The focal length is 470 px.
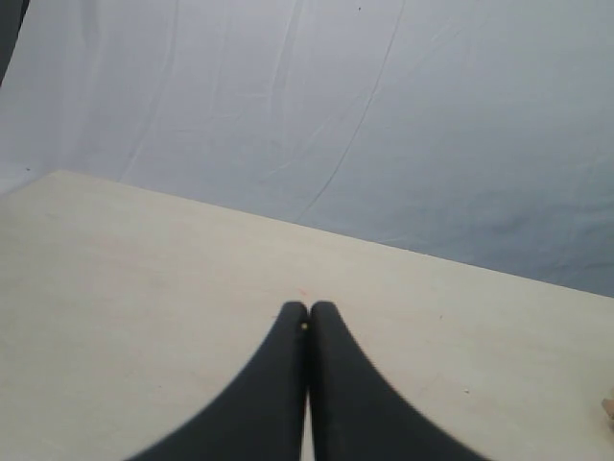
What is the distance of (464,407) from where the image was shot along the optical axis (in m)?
0.39

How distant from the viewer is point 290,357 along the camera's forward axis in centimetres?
8.8

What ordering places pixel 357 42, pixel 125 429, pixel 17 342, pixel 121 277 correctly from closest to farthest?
pixel 125 429 → pixel 17 342 → pixel 121 277 → pixel 357 42

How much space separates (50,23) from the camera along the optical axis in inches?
26.22

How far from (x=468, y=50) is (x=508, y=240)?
0.29 metres

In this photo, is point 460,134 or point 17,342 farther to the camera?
point 460,134

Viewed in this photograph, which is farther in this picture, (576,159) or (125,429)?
(576,159)

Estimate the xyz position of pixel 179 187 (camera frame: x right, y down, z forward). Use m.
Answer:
(-0.196, -0.034, 0.740)

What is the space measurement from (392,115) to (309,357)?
62.5cm

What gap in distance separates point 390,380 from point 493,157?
416mm

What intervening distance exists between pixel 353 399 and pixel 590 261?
79.2 centimetres

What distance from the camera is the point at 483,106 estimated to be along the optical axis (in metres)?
0.67

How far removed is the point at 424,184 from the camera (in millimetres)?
717

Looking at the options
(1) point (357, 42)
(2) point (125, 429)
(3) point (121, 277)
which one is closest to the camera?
(2) point (125, 429)

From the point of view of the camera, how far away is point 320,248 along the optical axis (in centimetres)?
61.6

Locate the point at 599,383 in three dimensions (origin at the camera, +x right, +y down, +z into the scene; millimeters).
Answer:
(281, 167, 456)

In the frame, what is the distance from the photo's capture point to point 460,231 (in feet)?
2.42

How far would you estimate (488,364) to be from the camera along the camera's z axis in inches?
17.76

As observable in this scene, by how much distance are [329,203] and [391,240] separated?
116mm

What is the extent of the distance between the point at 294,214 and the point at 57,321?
15.99 inches

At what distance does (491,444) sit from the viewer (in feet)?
1.19

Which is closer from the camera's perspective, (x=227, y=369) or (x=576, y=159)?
(x=227, y=369)

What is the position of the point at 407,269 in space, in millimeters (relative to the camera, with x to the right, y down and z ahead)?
(130, 77, 602)
